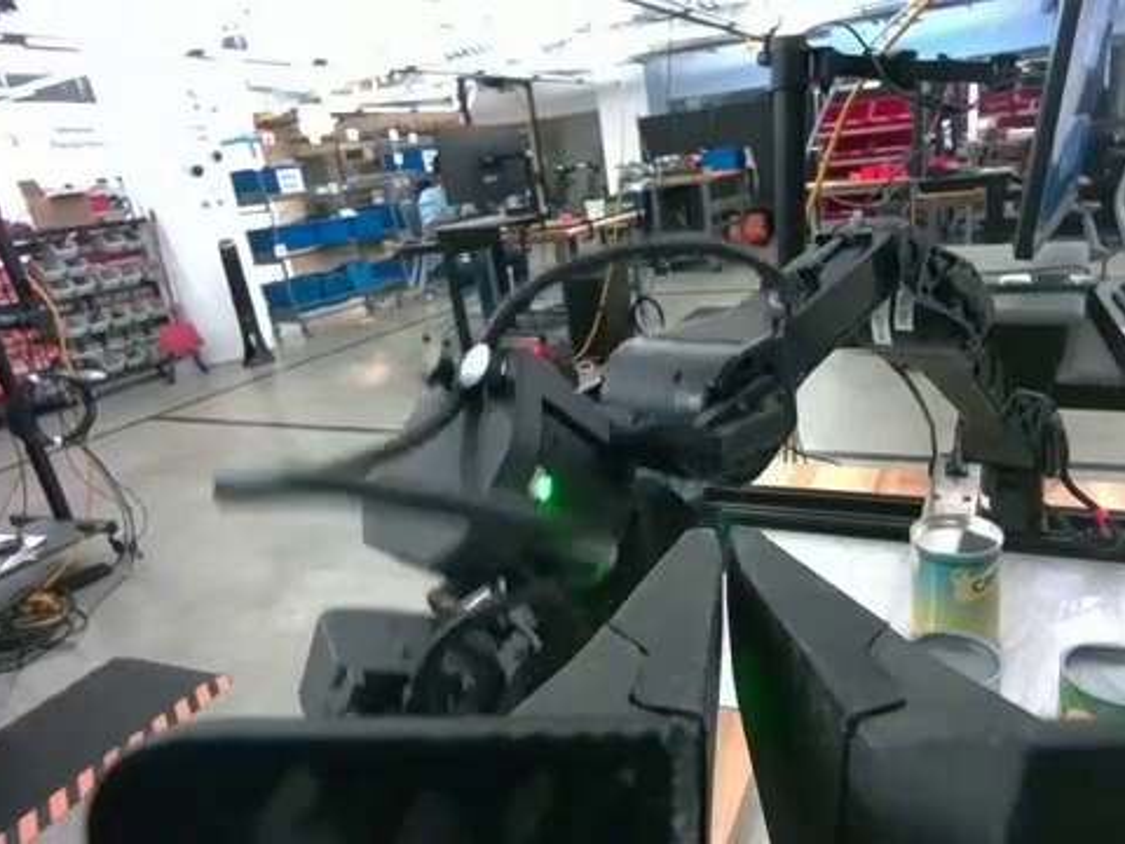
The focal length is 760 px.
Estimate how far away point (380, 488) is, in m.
0.246
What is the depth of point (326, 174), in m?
6.042
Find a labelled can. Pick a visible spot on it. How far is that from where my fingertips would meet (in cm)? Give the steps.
Where the fingertips would meet: at (723, 562), depth ≈ 11.0 cm
Labelled can: at (957, 540), depth ≈ 57.1 cm
Forward = object depth - fingertip depth = 57.1 - 11.0 = 46.1 cm
Right of the fingertips ≈ 21.9 cm
Down from the fingertips ≈ 6.5 cm
Straight-line distance = sqrt(forward^2 + right^2 + down^2) = sqrt(46.1^2 + 21.9^2 + 6.5^2) = 51.4 cm
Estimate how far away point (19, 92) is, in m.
4.823
